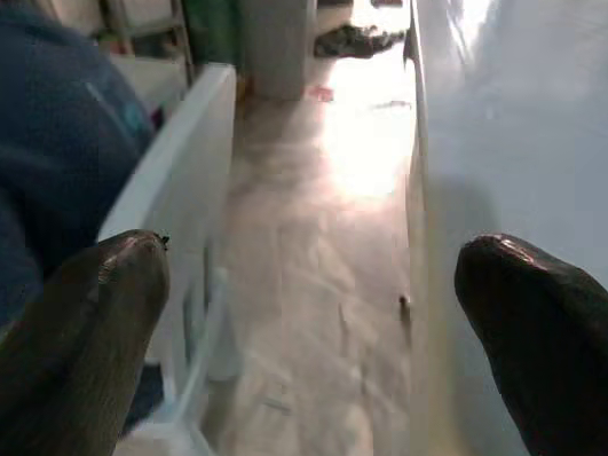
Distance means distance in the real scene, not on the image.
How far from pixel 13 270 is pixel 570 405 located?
1.159 feet

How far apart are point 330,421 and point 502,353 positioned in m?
0.86

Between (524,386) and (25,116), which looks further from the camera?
(25,116)

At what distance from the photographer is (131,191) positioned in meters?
0.36

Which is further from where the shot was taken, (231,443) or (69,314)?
(231,443)

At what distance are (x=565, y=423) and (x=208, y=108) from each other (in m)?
0.47

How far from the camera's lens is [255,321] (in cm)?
102.1

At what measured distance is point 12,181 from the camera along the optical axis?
0.34 meters

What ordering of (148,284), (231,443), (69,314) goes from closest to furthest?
(69,314) → (148,284) → (231,443)

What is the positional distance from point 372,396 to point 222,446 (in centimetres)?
29.9

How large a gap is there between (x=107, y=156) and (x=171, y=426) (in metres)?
0.36

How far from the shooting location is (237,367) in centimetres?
92.9

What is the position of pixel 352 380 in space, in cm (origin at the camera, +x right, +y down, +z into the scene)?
(9.5, 30.4, 92.2)

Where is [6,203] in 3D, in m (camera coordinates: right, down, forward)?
(-0.223, -0.018, 0.335)

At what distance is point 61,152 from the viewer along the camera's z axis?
364mm

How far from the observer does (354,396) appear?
0.90m

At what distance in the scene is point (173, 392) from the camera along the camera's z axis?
53.4cm

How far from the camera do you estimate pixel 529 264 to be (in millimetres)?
81

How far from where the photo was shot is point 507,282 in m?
0.09

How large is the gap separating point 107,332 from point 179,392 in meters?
0.53

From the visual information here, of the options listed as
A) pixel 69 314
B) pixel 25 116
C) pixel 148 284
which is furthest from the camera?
pixel 25 116

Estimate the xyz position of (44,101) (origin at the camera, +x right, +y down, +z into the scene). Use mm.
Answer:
(-211, -103, 365)

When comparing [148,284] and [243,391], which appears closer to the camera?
[148,284]
